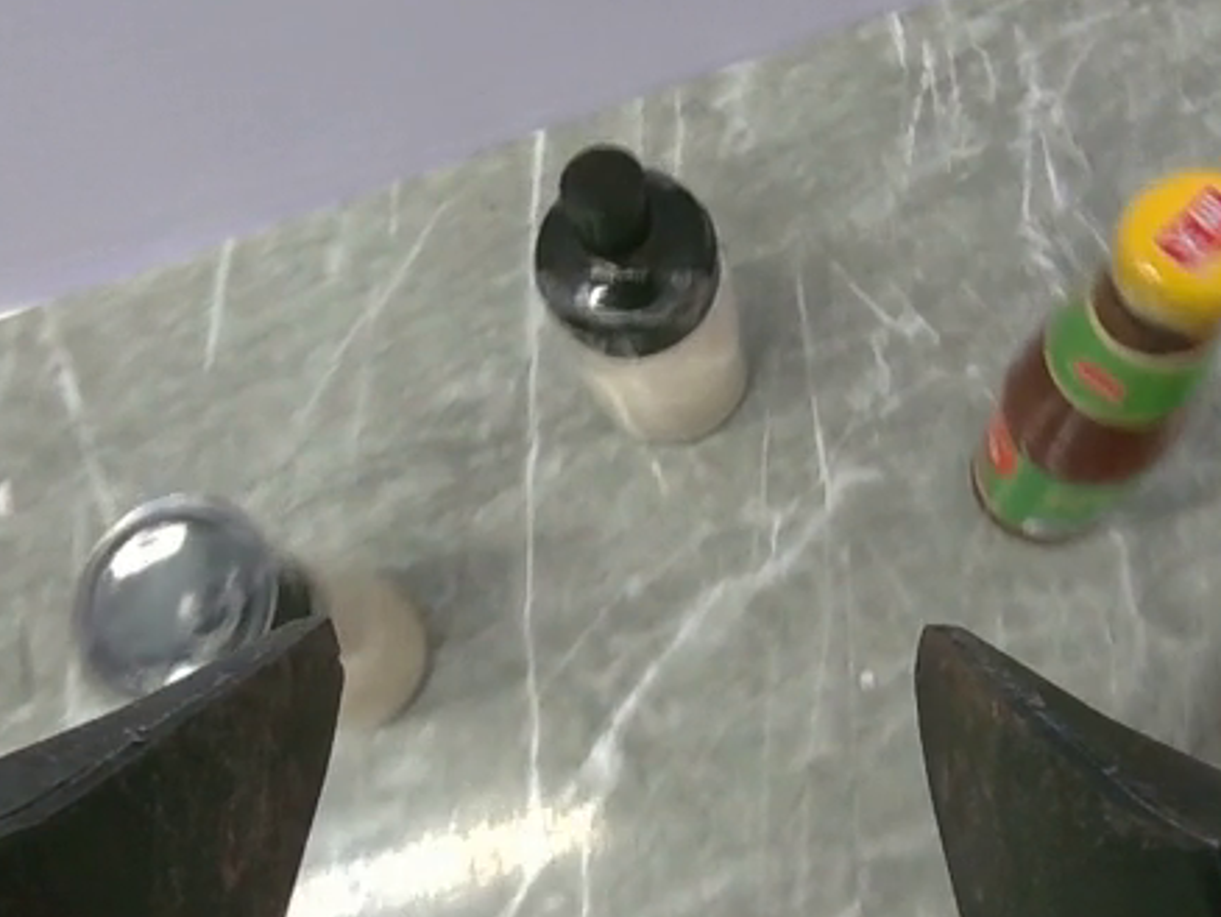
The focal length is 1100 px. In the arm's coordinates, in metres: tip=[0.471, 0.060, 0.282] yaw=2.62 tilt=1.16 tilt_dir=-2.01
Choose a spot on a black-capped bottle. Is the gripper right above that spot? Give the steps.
Black-capped bottle: at (628, 241)
Spot straight below the gripper: (780, 762)
Gap right in the image ≈ -0.030 m
Gap up in the image ≈ 0.143 m
Image right, in the arm's axes = (cos(yaw), sin(yaw)) = (cos(2.62), sin(2.62)) = (-0.867, 0.498)
Image up, in the arm's axes = (-sin(yaw), cos(yaw)) = (-0.498, -0.867)
Move = gap right × image right + gap up × image up = -0.030 × (-0.867, 0.498) + 0.143 × (-0.498, -0.867) = (-0.045, -0.139) m
Target = tip + move = (0.471, 0.060) + (-0.045, -0.139) = (0.426, -0.079) m
Length of the move = √((-0.045)² + (-0.139)²) = 0.146 m
Lined up (within 0.02 m)? 0.146 ≥ 0.02, so no
